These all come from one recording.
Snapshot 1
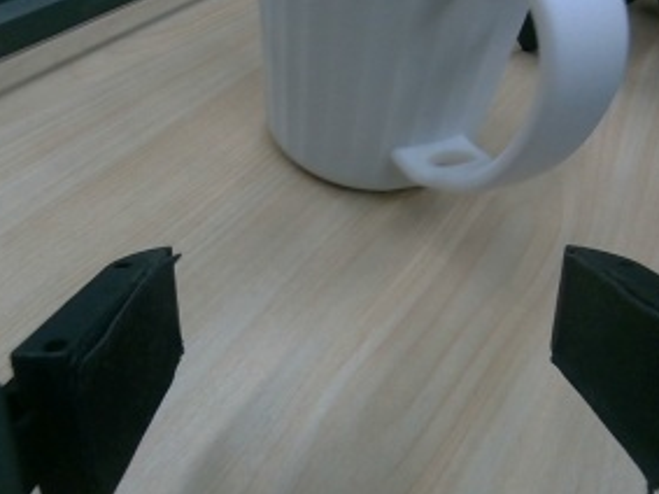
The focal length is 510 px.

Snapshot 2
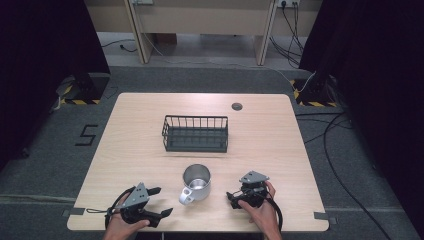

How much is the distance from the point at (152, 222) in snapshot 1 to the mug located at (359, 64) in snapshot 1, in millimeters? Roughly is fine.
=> 84 mm.
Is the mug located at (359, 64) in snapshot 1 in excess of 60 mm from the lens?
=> Yes.
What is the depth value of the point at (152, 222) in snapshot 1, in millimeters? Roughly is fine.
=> 168 mm.
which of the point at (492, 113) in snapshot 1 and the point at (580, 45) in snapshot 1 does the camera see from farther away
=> The point at (492, 113) in snapshot 1.
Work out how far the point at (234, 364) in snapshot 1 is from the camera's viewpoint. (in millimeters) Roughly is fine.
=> 142 mm.
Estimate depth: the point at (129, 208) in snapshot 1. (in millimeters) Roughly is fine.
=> 171 mm.
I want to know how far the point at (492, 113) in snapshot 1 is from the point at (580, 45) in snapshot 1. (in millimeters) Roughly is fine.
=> 103 mm.
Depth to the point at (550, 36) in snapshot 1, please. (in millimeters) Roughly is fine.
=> 116 mm.
